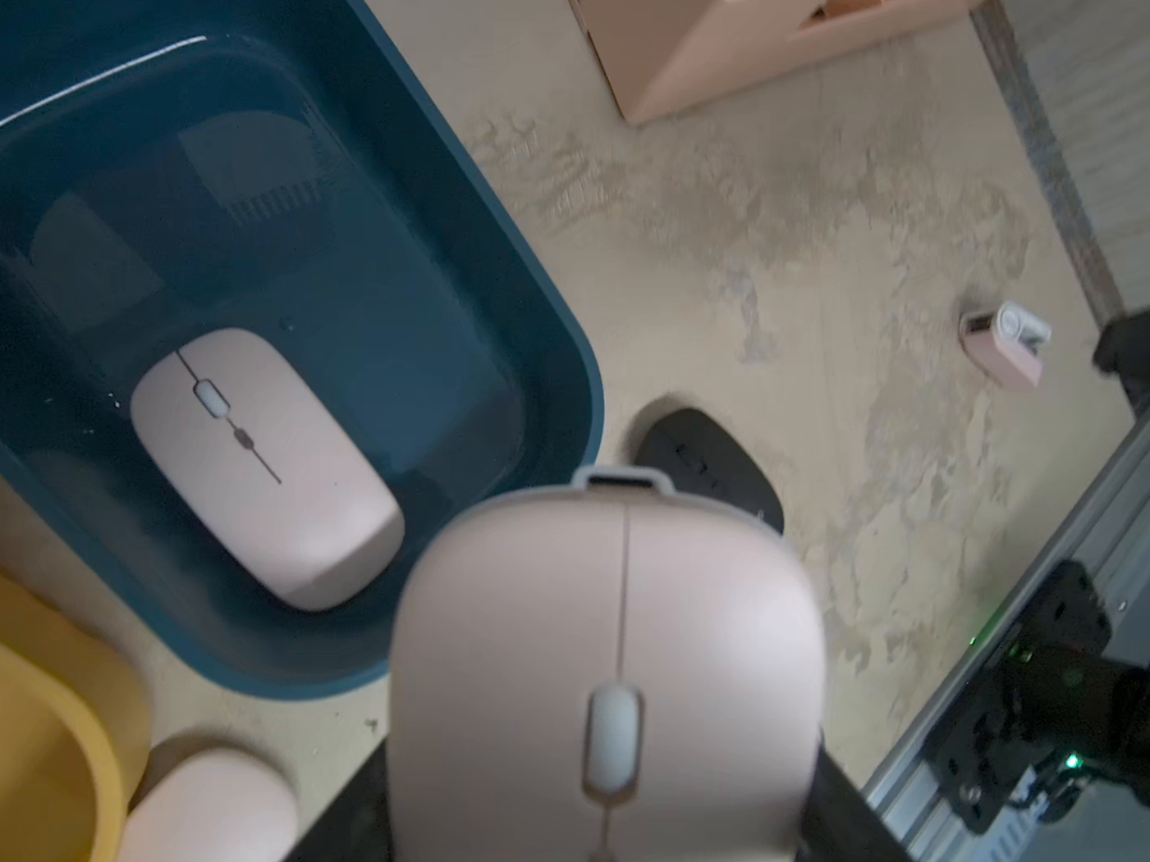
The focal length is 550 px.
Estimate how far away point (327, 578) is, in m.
0.210
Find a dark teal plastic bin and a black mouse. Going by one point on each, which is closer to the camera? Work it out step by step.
Dark teal plastic bin: at (147, 153), depth: about 21.4 cm
Black mouse: at (684, 447), depth: about 27.7 cm
Depths: 21.4 < 27.7
Closer to the camera: dark teal plastic bin
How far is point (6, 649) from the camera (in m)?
0.148
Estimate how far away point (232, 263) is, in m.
0.223
